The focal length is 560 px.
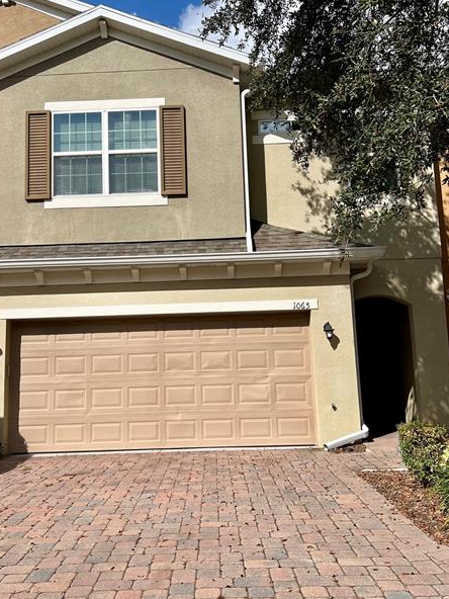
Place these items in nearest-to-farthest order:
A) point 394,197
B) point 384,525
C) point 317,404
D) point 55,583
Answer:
point 55,583 < point 384,525 < point 394,197 < point 317,404

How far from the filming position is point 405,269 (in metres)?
11.4

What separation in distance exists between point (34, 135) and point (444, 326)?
8.95m

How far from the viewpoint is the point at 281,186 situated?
11.5 metres

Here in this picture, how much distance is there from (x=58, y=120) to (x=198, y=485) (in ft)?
24.6

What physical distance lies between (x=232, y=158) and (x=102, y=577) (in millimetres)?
8100

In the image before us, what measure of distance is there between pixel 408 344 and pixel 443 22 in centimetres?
651

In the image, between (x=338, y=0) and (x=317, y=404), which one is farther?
(x=317, y=404)

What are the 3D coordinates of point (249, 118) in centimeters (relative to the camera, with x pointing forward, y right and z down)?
(1156, 51, -376)

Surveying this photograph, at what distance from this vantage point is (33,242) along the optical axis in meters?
10.6

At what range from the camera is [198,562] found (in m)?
4.89

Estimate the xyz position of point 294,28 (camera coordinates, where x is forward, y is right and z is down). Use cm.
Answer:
(848, 107, -413)

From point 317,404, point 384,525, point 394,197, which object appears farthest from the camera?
point 317,404

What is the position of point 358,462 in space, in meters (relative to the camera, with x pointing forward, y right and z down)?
(8.74, 2.07, 2.53)

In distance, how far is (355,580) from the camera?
14.8ft

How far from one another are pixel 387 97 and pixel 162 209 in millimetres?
4841

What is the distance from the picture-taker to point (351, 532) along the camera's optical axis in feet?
18.5

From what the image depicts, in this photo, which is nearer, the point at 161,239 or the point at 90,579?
the point at 90,579

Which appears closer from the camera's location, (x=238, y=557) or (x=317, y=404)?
(x=238, y=557)

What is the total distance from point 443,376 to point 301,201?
448 cm

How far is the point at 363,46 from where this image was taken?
24.0 ft

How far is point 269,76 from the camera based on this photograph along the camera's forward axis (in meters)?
8.95

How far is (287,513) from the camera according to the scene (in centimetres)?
622
